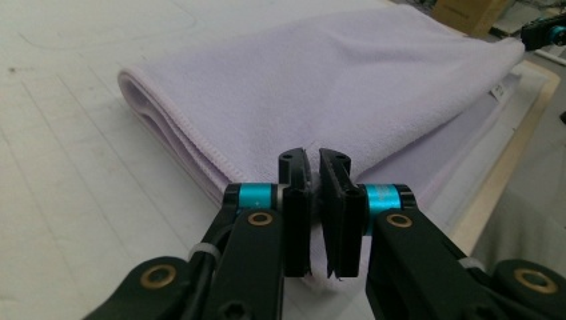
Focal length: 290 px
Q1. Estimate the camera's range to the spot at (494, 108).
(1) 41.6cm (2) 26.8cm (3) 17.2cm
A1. (2) 26.8cm

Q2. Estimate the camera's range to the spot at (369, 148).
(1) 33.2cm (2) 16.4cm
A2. (2) 16.4cm

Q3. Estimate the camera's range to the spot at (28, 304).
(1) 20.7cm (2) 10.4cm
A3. (2) 10.4cm

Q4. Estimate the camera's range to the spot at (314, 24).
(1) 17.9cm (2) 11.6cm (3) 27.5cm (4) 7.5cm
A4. (3) 27.5cm

